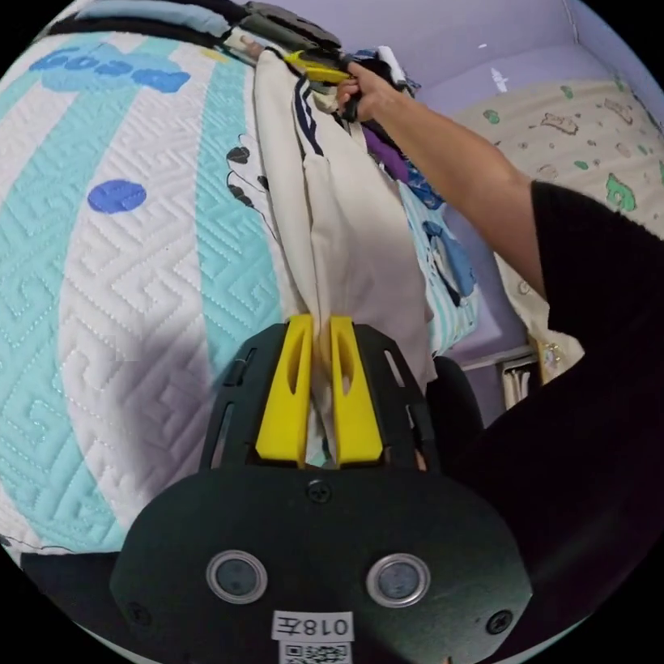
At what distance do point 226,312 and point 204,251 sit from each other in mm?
47

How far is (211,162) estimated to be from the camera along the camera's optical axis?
0.158 m

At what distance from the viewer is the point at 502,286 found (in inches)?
41.84

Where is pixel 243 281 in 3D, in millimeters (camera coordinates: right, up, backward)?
(-64, 36, -155)

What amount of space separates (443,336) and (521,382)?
574mm

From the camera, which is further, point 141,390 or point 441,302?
point 441,302

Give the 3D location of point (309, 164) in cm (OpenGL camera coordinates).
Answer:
(-2.5, 19.3, -22.0)

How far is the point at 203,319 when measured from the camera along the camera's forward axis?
0.126 m

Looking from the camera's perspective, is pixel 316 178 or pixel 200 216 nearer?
pixel 200 216

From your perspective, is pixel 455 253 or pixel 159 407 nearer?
pixel 159 407

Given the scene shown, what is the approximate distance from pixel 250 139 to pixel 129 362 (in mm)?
279

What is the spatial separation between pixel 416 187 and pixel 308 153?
101.4cm

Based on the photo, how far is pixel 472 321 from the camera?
1.140 meters

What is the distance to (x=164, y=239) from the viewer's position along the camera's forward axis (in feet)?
0.373

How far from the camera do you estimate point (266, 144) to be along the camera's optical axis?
0.210m

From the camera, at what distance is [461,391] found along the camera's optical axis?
502 millimetres

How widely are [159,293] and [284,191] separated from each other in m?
0.160

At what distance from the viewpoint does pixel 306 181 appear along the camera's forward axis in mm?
215

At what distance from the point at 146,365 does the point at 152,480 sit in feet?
0.208

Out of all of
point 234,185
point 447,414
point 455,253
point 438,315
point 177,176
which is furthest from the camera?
point 455,253

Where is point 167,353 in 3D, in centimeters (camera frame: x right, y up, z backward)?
(-8.9, -1.3, -10.4)

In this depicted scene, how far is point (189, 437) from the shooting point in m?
0.107

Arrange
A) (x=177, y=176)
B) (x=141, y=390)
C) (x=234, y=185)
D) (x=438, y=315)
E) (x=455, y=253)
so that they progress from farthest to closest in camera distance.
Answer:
(x=455, y=253) > (x=438, y=315) > (x=234, y=185) > (x=177, y=176) > (x=141, y=390)
